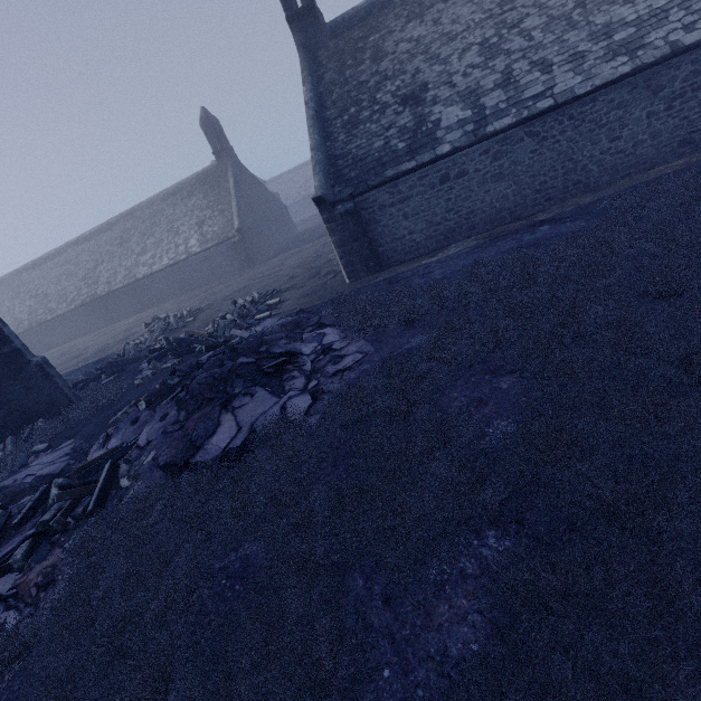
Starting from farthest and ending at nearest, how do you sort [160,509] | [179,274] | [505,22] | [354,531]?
[179,274] > [505,22] > [160,509] > [354,531]

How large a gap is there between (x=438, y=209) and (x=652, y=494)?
1131 centimetres

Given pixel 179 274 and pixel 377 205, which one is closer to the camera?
pixel 377 205

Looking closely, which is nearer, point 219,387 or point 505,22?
point 219,387

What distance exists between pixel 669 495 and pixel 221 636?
442 cm

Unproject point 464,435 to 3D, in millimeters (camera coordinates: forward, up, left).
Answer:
(4264, -1017, -1366)

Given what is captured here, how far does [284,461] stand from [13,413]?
12.6m

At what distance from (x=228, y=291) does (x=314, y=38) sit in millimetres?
14715

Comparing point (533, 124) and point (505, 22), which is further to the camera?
point (505, 22)

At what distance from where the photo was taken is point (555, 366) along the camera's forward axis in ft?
15.1

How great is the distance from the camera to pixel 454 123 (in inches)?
455

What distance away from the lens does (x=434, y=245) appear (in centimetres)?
1299

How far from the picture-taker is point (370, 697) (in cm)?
283

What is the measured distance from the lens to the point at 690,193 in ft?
24.0

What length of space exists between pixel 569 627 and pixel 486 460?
170 centimetres

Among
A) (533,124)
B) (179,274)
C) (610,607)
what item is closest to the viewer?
(610,607)

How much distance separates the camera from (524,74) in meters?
11.1

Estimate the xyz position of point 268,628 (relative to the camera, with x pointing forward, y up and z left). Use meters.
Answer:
(3.38, -2.63, 0.77)

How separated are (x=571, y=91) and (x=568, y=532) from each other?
12516 mm

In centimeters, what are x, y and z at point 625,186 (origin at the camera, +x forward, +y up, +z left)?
(1072, 495, -829)

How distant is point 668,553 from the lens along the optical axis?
2537mm

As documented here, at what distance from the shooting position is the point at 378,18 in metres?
14.2

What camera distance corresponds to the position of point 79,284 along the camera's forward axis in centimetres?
3646
